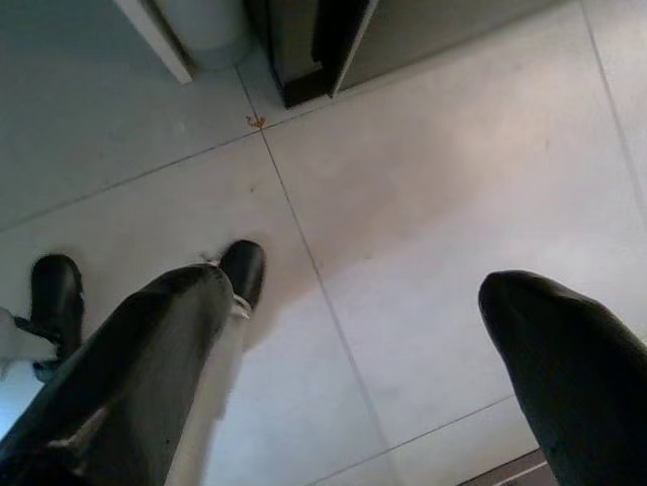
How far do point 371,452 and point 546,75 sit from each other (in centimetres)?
69.6

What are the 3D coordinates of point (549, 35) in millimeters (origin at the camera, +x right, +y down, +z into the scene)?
(363, -327, 659)

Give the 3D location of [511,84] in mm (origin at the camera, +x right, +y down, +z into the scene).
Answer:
(302, -249, 659)

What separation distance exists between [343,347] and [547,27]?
0.61 m

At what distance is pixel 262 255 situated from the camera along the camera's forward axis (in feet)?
2.10

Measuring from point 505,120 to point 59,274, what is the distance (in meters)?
0.73

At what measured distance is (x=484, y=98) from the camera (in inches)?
25.83

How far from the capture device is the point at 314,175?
2.088 feet

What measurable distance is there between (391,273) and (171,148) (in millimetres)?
394

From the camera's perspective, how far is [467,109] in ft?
2.15

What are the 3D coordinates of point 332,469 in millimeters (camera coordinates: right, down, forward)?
(15, 399, 712)

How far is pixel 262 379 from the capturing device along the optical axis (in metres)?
0.67

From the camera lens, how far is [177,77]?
584 mm

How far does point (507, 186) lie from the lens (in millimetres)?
677

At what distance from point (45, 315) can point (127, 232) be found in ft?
0.52

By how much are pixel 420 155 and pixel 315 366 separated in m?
0.38

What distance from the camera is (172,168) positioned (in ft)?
2.03

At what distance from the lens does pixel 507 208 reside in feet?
2.23
